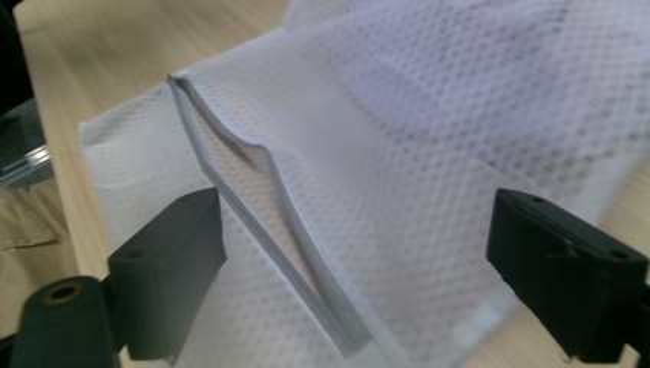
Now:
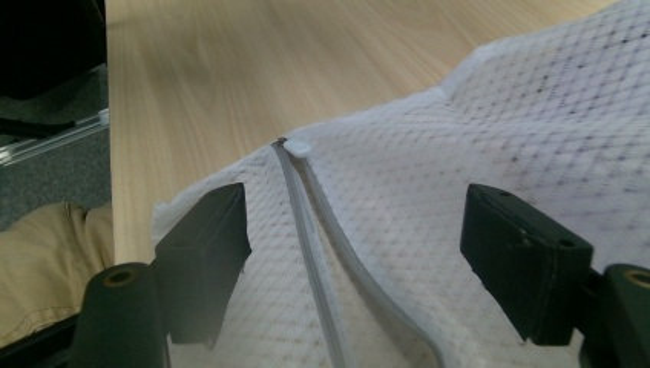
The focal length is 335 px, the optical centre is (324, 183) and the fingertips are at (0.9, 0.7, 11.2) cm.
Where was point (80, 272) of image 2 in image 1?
[31, 218]
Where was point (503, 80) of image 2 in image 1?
[314, 11]
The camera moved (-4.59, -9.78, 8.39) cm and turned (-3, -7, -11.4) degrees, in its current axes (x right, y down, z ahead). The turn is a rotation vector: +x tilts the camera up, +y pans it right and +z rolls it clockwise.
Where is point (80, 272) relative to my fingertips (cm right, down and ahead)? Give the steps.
Same point in image 1: (31, 218)
Lens distortion: small
Without the rotation = (31, 218) rotated by (3, 7, 11.4) degrees = (97, 149)
Parallax in y = 149 - 272 = -123 px
Pixels from centre = 149 - 183 = -34 px
Depth = (focal length · move down - pixels from centre · move ahead) / parallax = (335 · (-9.78) - (-34) · 8.39) / (-123) = (-3276.3 - (-285.26)) / (-123) = -2991.04 / (-123) = 24.3 cm
Right of the camera ≈ -17.9 cm
Down from the camera ≈ 6.5 cm
Offset = (right, down, depth) - fingertips = (-17.9, 6.5, 24.3) - (0.9, 0.7, 11.2) = (-18.8, 5.8, 13.1) cm
Is that point where the fingertips would close? no
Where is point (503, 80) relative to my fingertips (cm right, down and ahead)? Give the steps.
Same point in image 1: (314, 11)
Lens distortion: small
Without the rotation = (314, 11) rotated by (3, 7, 11.4) degrees = (393, -8)
Parallax in x = 393 - 503 = -110 px
Pixels from centre = 393 - 324 = 69 px
Depth = (focal length · move right - pixels from centre · move ahead) / parallax = (335 · (-4.59) - 69 · 8.39) / (-110) = (-1537.65 - 578.91) / (-110) = -2116.56 / (-110) = 19.2 cm
Right of the camera = (x - centre x) · depth / focal length = (503 - 324) · 19.2 / 335 = 10.3 cm
Down from the camera = (y - centre y) · depth / focal length = (80 - 183) · 19.2 / 335 = -5.9 cm
Offset = (right, down, depth) - fingertips = (10.3, -5.9, 19.2) - (0.9, 0.7, 11.2) = (9.4, -6.6, 8.0) cm
Is that point where the fingertips would close? no
